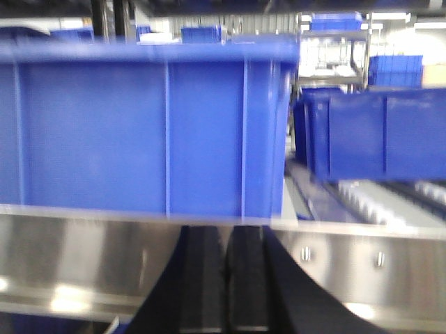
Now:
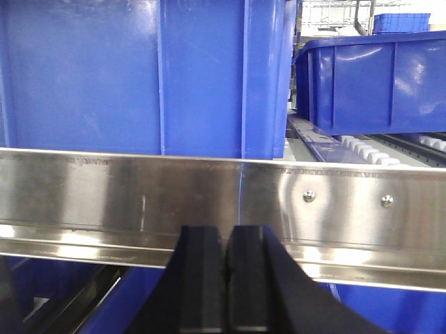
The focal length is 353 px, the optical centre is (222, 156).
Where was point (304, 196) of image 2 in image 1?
[301, 256]
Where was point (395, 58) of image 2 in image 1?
[387, 109]
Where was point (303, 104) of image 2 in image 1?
[301, 149]
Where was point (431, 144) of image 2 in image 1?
[425, 193]
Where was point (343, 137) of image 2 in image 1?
[340, 184]
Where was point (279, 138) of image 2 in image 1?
[277, 195]
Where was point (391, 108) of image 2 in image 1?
[386, 156]
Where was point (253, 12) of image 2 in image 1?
[251, 88]
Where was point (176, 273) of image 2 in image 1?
on the gripper
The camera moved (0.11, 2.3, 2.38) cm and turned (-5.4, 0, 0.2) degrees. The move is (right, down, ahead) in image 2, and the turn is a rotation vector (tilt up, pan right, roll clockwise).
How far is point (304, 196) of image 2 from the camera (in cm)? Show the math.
Same point in image 1: (301, 256)
Lens distortion: small
Without the rotation = (301, 256) rotated by (5.4, 0, -0.2) degrees = (300, 221)
Shift in y = 221 - 196 = 25 px
Pixels from centre = 221 - 156 = 65 px
Depth = (focal length * move down - pixels from centre * move ahead) / shift = (353 * 2.3 - 65 * 2.38) / 25 = (811.9 - 154.7) / 25 = 657.2 / 25 = 26.3 cm
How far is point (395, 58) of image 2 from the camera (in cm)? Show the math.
Same point in image 1: (387, 109)
Lens distortion: small
Without the rotation = (387, 109) rotated by (5.4, 0, -0.2) degrees = (390, 74)
Shift in y = 74 - 58 = 16 px
Pixels from centre = 74 - 156 = -82 px
Depth = (focal length * move down - pixels from centre * move ahead) / shift = (353 * 2.3 - (-82) * 2.38) / 16 = (811.9 - (-195.16)) / 16 = 1007.06 / 16 = 62.9 cm
